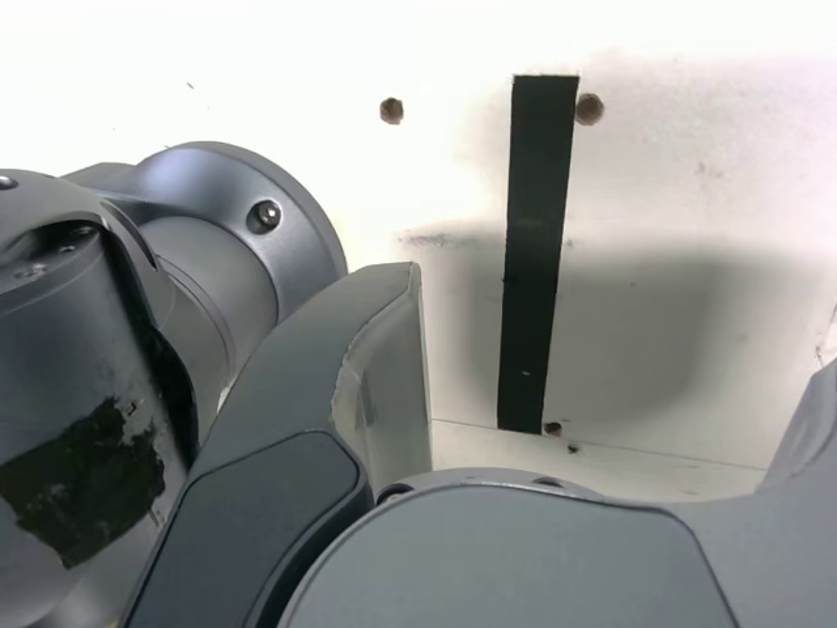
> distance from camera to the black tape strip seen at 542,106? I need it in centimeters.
16.1
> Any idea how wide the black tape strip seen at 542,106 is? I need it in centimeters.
1.9
